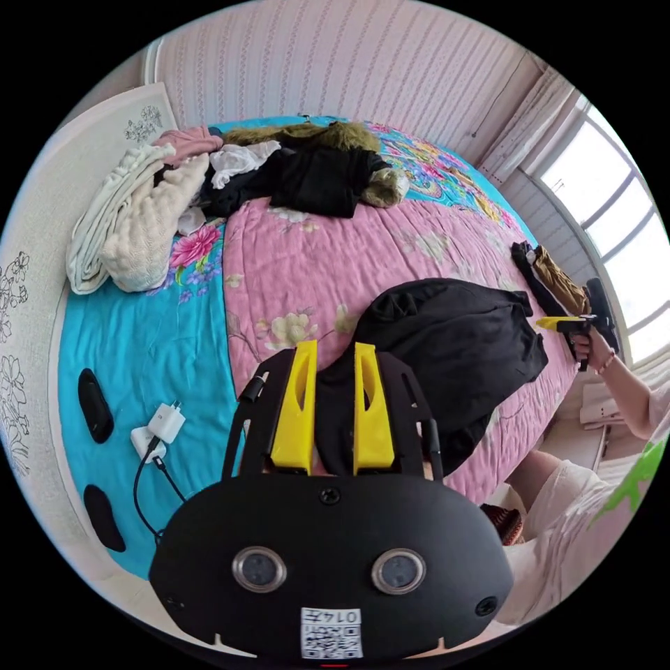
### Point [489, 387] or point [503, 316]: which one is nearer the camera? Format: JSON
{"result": "point [489, 387]"}

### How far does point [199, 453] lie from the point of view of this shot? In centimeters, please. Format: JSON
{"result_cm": 21.3}

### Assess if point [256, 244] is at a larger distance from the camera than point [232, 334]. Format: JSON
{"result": true}

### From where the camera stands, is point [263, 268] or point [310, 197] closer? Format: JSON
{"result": "point [263, 268]"}

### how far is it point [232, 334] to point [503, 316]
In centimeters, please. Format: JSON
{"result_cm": 62.6}

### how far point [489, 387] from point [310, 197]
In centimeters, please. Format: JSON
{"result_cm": 55.3}

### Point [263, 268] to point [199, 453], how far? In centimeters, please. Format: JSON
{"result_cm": 31.6}

